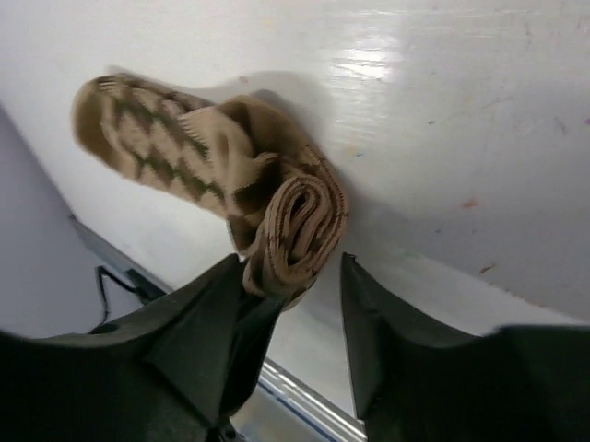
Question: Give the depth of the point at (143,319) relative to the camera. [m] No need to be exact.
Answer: The depth is 0.08 metres.

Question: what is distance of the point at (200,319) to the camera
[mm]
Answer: The depth is 97 millimetres.

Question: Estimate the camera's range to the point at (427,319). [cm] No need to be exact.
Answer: The point at (427,319) sits about 8 centimetres away.

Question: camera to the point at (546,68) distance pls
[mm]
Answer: Somewhere near 85 millimetres.

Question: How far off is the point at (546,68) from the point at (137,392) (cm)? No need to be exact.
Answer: 11 centimetres

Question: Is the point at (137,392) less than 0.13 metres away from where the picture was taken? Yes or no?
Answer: yes

